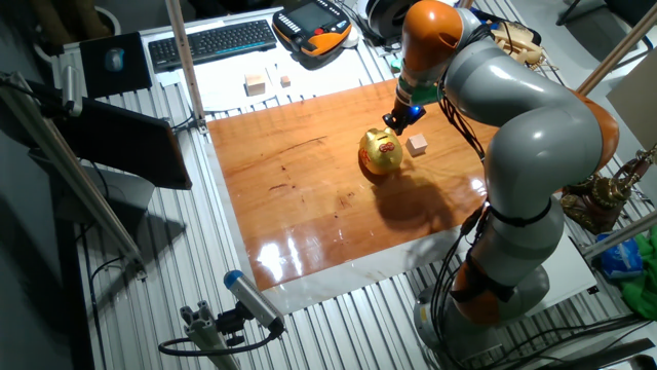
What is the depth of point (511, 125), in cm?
74.3
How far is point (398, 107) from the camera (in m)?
1.22
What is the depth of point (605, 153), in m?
0.72
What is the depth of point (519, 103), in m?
0.82
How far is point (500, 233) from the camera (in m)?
0.86
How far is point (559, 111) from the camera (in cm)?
73.7
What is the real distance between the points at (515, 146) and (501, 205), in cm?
12.0
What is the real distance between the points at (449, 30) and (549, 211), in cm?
41.9
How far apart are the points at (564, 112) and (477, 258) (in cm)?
33.7
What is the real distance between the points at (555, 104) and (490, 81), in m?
0.12
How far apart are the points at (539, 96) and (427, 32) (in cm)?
27.5
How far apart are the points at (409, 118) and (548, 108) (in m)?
0.54
